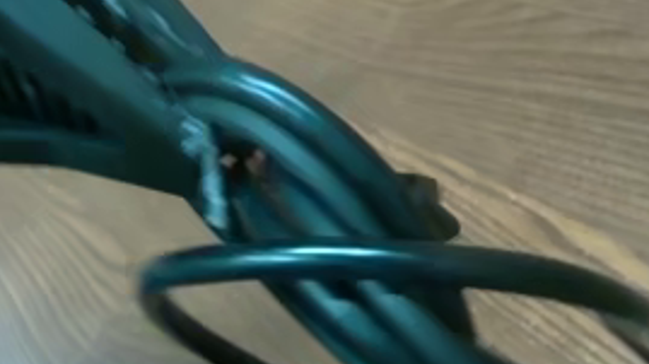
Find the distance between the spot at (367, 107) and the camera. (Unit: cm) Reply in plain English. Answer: The spot at (367, 107) sits 50.4 cm from the camera.
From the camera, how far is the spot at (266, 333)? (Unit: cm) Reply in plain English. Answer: The distance between the lens and the spot at (266, 333) is 42.2 cm.
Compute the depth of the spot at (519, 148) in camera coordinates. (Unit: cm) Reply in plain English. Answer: The range from the camera to the spot at (519, 148) is 41.6 cm.
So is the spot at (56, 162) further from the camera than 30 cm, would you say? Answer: Nope.
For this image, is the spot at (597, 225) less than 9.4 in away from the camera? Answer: Nope.
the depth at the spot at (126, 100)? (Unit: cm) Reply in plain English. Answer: The spot at (126, 100) lies at roughly 10.5 cm from the camera.
